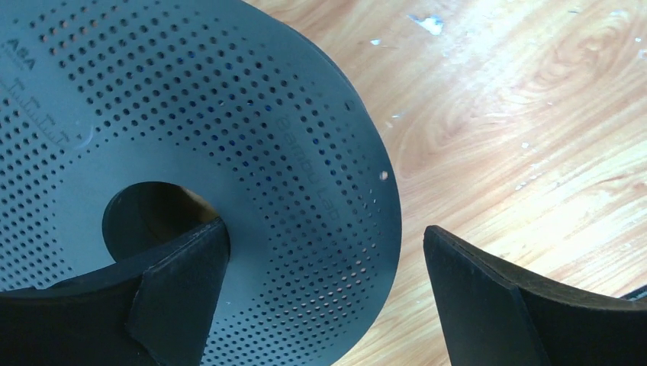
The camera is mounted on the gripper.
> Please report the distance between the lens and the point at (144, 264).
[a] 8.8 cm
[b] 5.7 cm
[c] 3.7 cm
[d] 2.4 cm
[a] 8.8 cm
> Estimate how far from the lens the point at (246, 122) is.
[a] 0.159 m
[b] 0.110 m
[b] 0.110 m
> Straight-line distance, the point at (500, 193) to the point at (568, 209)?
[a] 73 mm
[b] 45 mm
[b] 45 mm
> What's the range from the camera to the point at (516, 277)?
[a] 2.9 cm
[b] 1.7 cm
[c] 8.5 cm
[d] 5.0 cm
[c] 8.5 cm
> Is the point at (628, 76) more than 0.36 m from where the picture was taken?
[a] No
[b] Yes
[a] No
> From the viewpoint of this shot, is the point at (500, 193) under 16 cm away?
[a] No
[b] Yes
[a] No
